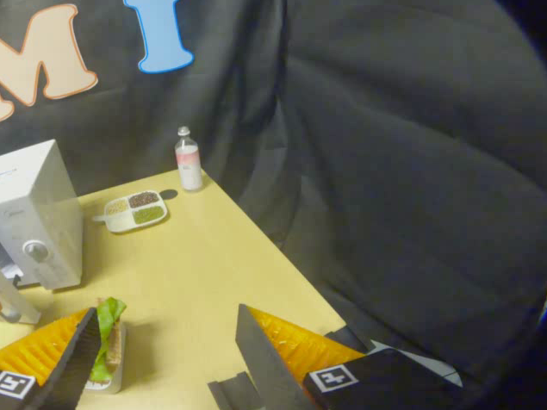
**How far is the spot at pixel (96, 254) from me, looking through this camera?**
~19.5 in

**How far is the spot at pixel (383, 114) from me, looking through this camera?**
~26.1 in

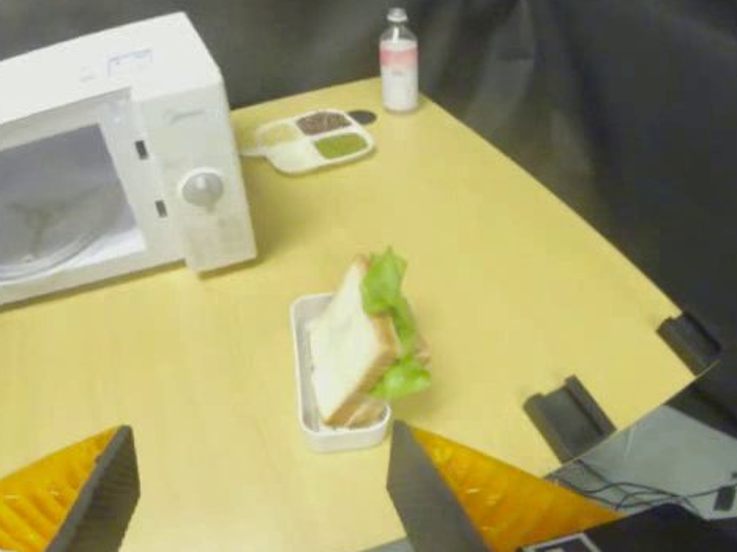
**How far is the spot at pixel (491, 0) from me, looking through this camera?**
~34.4 in

**How far is the spot at pixel (448, 453) from me, looking through this camera?**
~5.1 in

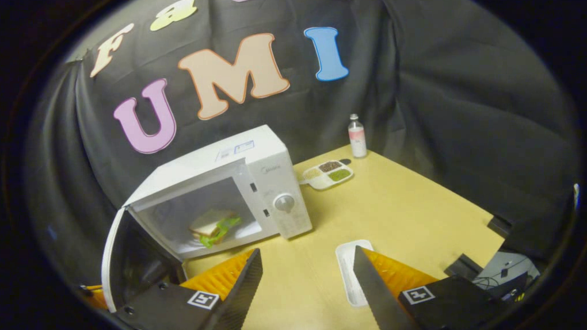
**How far is the spot at pixel (215, 81) from me, looking through this camera?**
~21.9 in

**How far is the spot at pixel (296, 106) from me, looking through this camera?**
~27.6 in

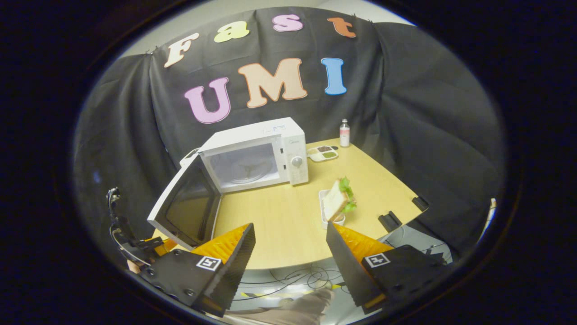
**How far is the spot at pixel (386, 82) from me, looking through this camera?**
~26.7 in

**How far is the spot at pixel (310, 76) from me, looking through this camera?**
~27.1 in

